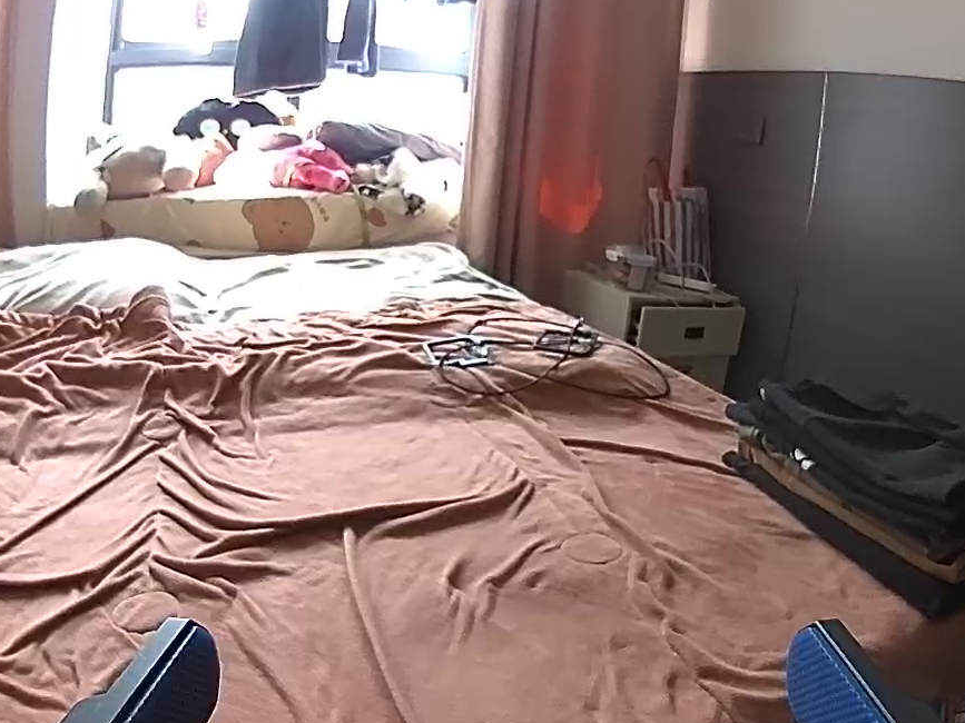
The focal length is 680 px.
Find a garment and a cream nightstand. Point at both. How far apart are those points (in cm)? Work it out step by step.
Garment: at (284, 45), depth ~ 199.0 cm
Cream nightstand: at (687, 330), depth ~ 191.6 cm
Offset across the image ~ 164.4 cm
Depth offset = 199.0 - 191.6 = 7.4 cm
Distance = sqrt(offset across the image**2 + depth offset**2) = sqrt(164.4**2 + 7.4**2) = 164.6 cm
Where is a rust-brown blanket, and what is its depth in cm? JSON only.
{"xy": [476, 662], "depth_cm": 45.3}
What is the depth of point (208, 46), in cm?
218.9
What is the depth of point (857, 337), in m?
1.654
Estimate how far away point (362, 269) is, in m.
1.629
